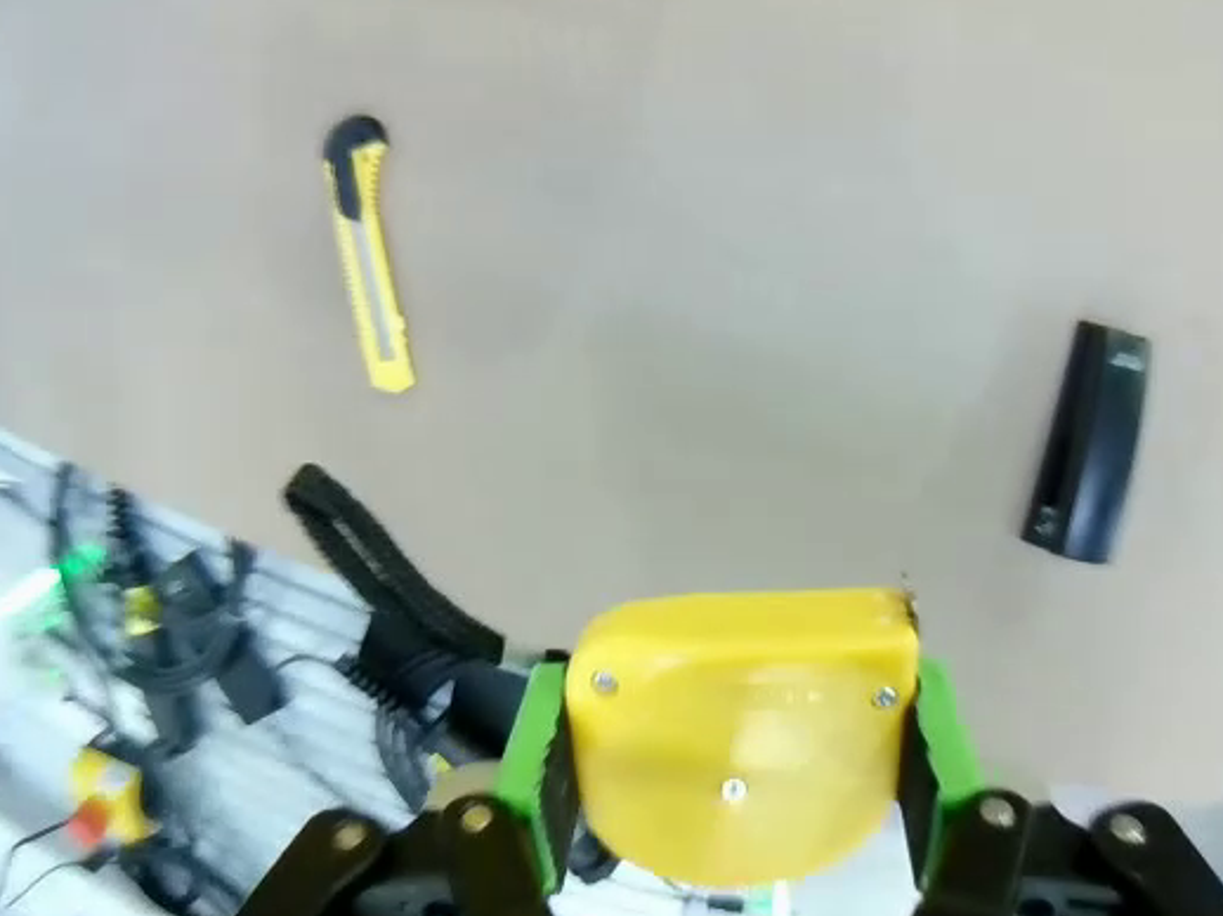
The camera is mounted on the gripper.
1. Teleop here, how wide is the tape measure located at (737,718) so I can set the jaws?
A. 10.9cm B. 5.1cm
B. 5.1cm
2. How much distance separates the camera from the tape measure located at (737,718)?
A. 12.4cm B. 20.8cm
A. 12.4cm
